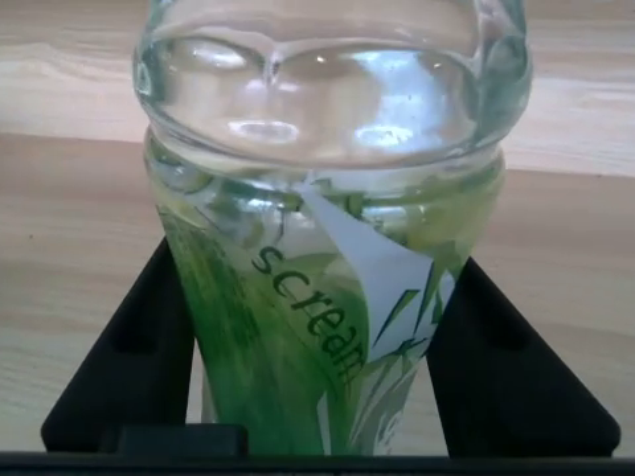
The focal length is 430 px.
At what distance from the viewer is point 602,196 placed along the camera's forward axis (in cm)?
37.2

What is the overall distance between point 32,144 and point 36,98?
0.05 meters

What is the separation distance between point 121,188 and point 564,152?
38.4cm

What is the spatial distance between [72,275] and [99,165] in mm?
170

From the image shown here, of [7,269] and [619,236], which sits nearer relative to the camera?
[7,269]

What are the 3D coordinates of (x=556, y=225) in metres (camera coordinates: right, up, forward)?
(0.172, 0.009, 0.334)

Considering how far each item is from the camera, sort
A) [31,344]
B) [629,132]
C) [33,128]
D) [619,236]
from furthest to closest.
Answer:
1. [33,128]
2. [629,132]
3. [619,236]
4. [31,344]

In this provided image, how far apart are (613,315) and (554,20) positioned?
8.74 inches

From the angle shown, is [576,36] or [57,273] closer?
[57,273]

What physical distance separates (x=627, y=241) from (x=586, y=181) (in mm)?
89

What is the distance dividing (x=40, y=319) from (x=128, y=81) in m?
0.28

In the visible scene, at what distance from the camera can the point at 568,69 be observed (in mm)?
361

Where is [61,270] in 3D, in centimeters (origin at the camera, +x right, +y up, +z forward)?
(-16.7, -2.1, 27.1)

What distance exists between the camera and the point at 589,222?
1.112 ft

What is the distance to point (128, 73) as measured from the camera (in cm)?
41.4

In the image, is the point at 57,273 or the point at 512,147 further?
the point at 512,147

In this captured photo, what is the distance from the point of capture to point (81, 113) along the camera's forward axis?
1.456 feet

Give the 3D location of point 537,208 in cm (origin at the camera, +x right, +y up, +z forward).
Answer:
(16.9, 2.3, 35.4)

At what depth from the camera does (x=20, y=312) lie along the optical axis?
0.783 ft

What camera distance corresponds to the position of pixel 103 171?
0.39 metres

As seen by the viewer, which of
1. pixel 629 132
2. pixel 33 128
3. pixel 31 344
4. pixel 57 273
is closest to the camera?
pixel 31 344

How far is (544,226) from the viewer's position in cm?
33.3

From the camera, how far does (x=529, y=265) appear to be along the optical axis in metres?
0.30
